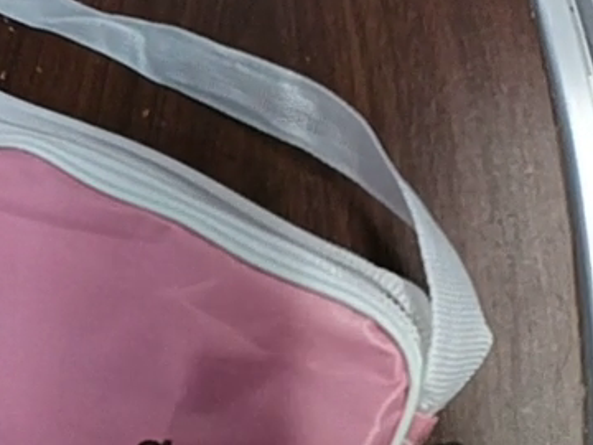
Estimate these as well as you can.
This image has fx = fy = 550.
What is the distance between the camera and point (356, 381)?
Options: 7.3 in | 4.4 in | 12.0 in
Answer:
4.4 in
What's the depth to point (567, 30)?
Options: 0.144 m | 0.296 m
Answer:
0.144 m
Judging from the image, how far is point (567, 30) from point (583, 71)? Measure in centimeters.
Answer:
1.5 cm
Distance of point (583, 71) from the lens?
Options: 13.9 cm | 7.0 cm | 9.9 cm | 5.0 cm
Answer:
13.9 cm
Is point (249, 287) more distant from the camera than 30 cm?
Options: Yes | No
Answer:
No
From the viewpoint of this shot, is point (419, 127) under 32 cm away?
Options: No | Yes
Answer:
Yes
